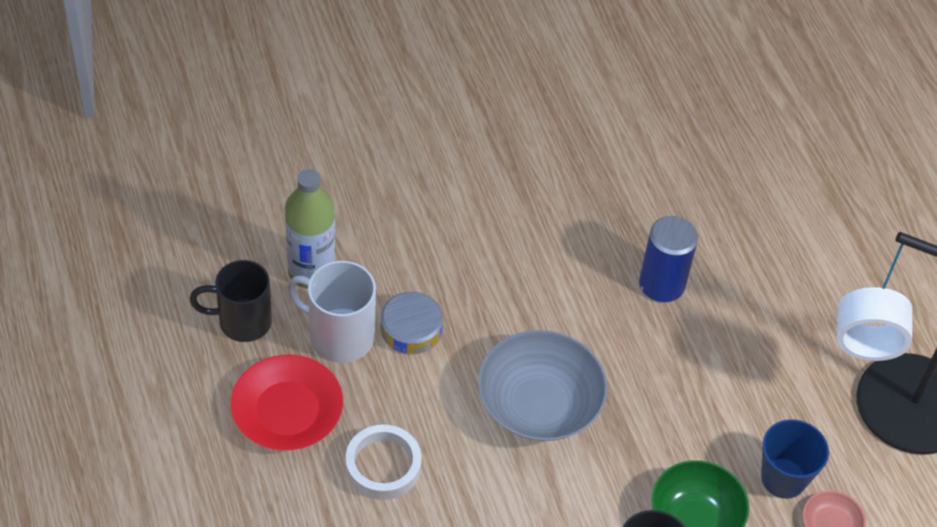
What's the depth to the can at 668,258?
Around 2.42 m

what is distance of the spot at 314,242 to the camera
Around 2.41 m

If you measured straight from the spot at 367,481 to the bottle at 309,227 with a ruler, what would you get?
Around 0.35 m

distance from camera to the spot at 695,20?
Around 2.83 m

